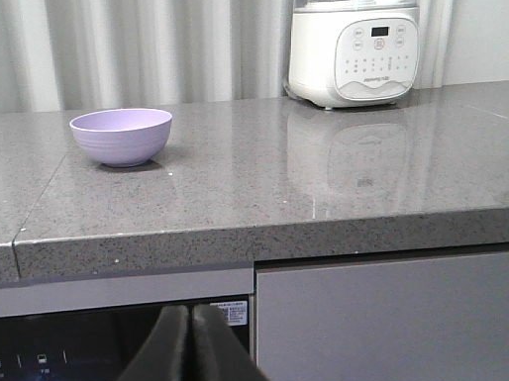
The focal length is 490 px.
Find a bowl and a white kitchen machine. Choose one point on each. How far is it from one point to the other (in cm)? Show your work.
Bowl: at (118, 138), depth ≈ 59.4 cm
White kitchen machine: at (354, 44), depth ≈ 81.9 cm
Difference in the image plane ≈ 40.6 cm
Depth difference = 81.9 − 59.4 = 22.5 cm
Distance = √(difference in the image plane² + depth difference²) = √(40.6² + 22.5²) = 46.4 cm
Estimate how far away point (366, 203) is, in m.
0.50
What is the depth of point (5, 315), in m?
0.50
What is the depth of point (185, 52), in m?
1.04
